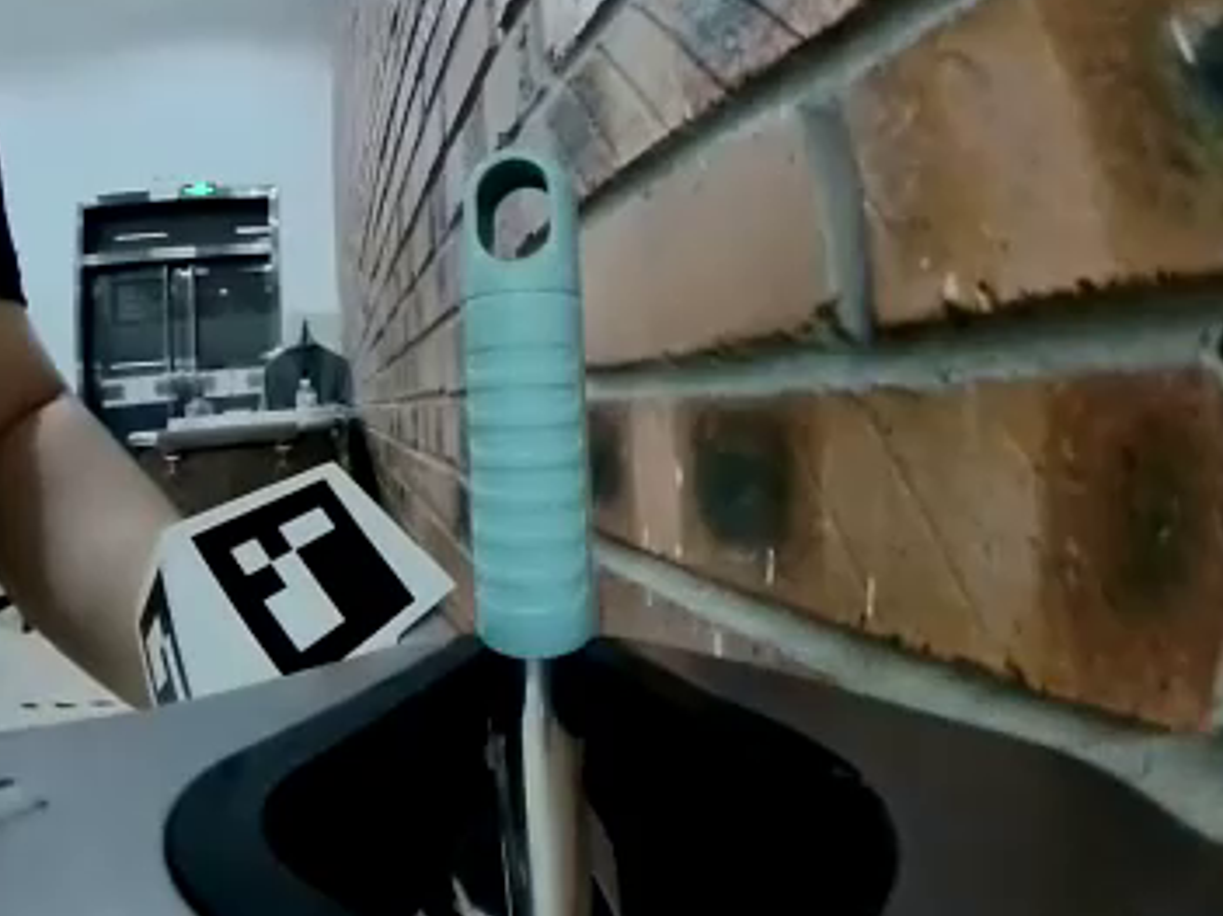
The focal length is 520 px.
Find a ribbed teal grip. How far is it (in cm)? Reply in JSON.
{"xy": [524, 308], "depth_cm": 10.0}
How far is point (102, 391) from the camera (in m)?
3.75
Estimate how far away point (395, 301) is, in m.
0.67
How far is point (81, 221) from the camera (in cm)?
359.9
